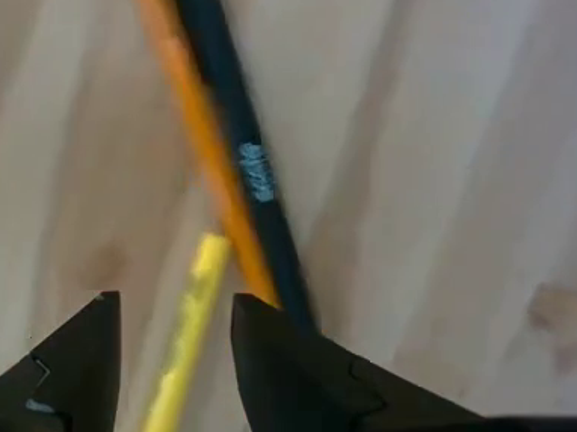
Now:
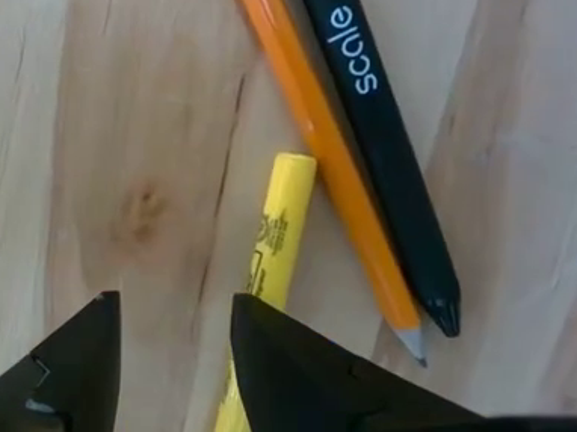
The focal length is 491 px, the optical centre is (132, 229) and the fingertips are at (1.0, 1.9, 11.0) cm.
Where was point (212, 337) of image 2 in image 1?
[146, 364]
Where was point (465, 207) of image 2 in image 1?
[329, 277]
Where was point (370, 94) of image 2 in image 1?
[266, 201]
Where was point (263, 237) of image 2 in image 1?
[190, 292]
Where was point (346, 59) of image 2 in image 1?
[250, 177]
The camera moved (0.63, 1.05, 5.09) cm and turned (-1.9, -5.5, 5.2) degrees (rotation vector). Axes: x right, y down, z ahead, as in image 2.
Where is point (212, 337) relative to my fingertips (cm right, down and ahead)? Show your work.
In image 1: (146, 364)
Lens distortion: small
Without the rotation = (146, 364) rotated by (1.9, 5.5, -5.2) degrees = (205, 344)
Disparity in x = 205 - 212 = -7 px, too small to triangulate
Depth by eye ~ 13.3 cm
Right of the camera = (x - centre x) * depth / focal length = (212 - 132) * 13.3 / 491 = 2.2 cm
Down from the camera = (y - centre y) * depth / focal length = (337 - 229) * 13.3 / 491 = 2.9 cm
Offset = (right, down, depth) - fingertips = (2.2, 2.9, 13.3) - (1.0, 1.9, 11.0) = (1.2, 1.0, 2.3) cm
If I closed now, would that point be between the fingertips? no
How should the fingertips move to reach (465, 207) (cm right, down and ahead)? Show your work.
In image 1: (329, 277)
Lens distortion: small
Without the rotation = (329, 277) rotated by (1.9, 5.5, -5.2) degrees = (389, 241)
Disparity in x = 389 - 465 = -76 px
Pixels from centre = 389 - 132 = 257 px
Depth = (focal length * move right - pixels from centre * move ahead) / disparity = (491 * 0.63 - 257 * 5.09) / (-76) = (309.33 - 1308.13) / (-76) = -998.8 / (-76) = 13.1 cm
Right of the camera = (x - centre x) * depth / focal length = (465 - 132) * 13.1 / 491 = 8.9 cm
Down from the camera = (y - centre y) * depth / focal length = (207 - 229) * 13.1 / 491 = -0.6 cm
Offset = (right, down, depth) - fingertips = (8.9, -0.6, 13.1) - (1.0, 1.9, 11.0) = (7.9, -2.5, 2.1) cm
If I closed now, would that point be between the fingertips? no
